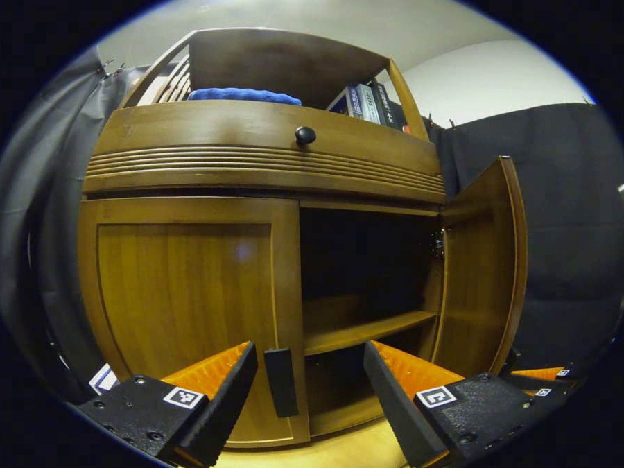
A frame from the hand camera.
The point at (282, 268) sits 24.8cm from the camera.
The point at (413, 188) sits 32.7cm from the camera.
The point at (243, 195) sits 24.0cm from the camera.
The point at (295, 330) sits 24.8cm from the camera.
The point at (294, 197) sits 26.3cm from the camera.
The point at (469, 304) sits 28.6cm from the camera.
